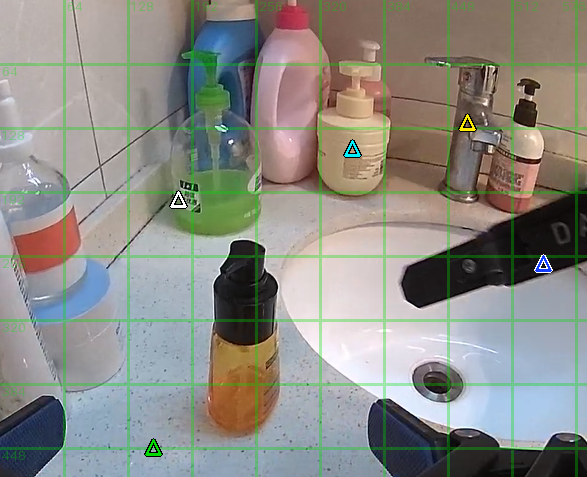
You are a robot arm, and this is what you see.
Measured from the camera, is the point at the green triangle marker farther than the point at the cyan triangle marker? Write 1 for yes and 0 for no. 0
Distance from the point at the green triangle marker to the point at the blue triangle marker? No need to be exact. 22 centimetres
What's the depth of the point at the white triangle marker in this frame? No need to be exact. 42 centimetres
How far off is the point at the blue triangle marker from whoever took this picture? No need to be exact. 12 centimetres
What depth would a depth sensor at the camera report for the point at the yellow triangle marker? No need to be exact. 42 centimetres
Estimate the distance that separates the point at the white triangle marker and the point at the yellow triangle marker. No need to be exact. 28 centimetres
